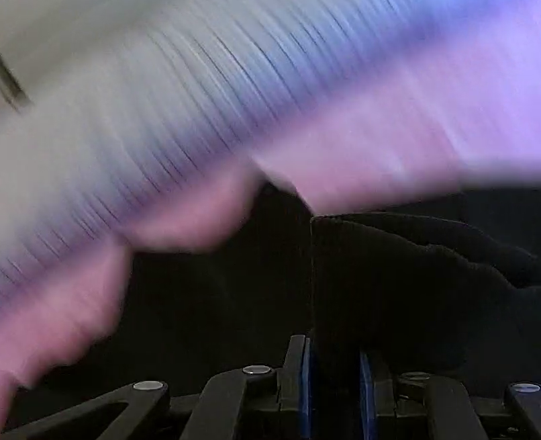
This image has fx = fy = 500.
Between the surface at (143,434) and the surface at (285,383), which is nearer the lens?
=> the surface at (143,434)
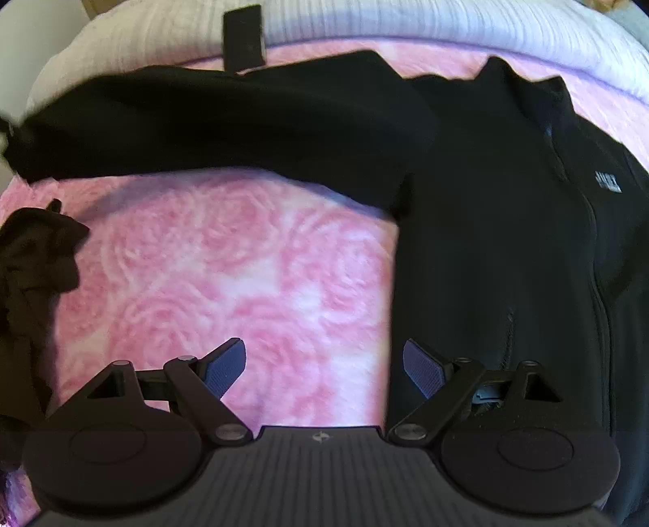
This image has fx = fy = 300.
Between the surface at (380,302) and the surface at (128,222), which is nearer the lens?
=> the surface at (380,302)
